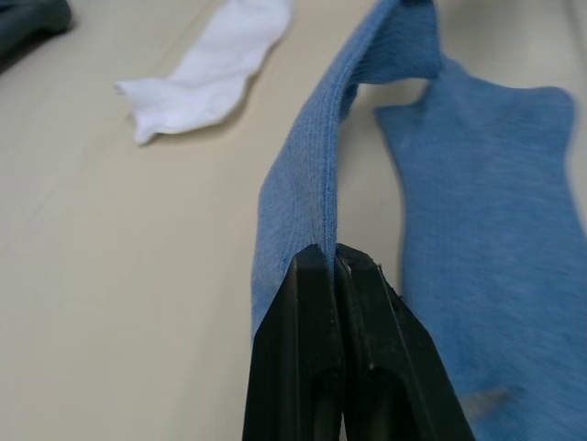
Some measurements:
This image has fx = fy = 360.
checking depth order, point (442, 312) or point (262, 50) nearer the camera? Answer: Pretty sure it's point (442, 312).
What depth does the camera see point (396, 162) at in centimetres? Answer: 19.7 cm.
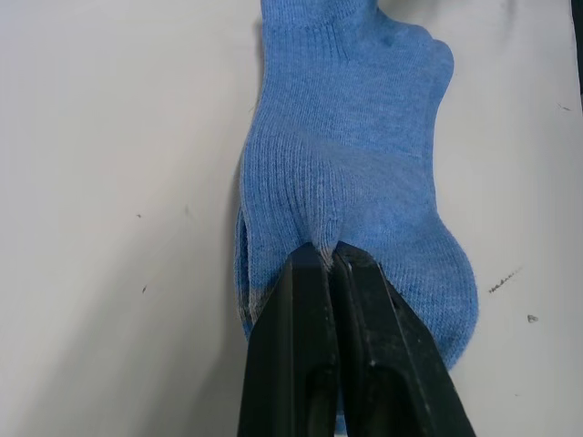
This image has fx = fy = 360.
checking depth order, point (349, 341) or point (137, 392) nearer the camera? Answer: Pretty sure it's point (349, 341).
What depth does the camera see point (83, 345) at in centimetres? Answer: 10.8 cm.
